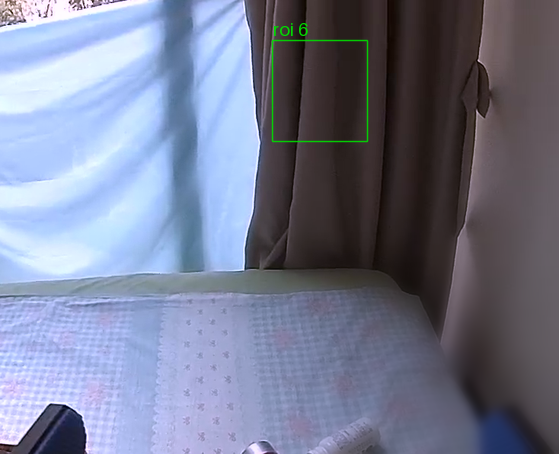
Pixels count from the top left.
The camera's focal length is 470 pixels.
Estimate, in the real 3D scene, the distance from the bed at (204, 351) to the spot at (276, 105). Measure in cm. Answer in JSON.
{"answer_cm": 49.4}
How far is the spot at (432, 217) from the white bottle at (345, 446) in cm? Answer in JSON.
{"answer_cm": 59.3}
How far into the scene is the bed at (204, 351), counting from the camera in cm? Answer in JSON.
{"answer_cm": 84.0}
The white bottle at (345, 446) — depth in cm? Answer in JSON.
{"answer_cm": 61.2}
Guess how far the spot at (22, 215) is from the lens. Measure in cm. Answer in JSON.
{"answer_cm": 117.3}
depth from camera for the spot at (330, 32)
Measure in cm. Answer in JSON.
{"answer_cm": 82.9}
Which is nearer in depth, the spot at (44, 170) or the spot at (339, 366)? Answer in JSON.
{"answer": "spot at (339, 366)"}
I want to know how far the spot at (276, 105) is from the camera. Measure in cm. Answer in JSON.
{"answer_cm": 90.7}
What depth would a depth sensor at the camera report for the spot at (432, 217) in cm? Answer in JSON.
{"answer_cm": 102.9}
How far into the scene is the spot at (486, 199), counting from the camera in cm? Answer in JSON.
{"answer_cm": 93.4}
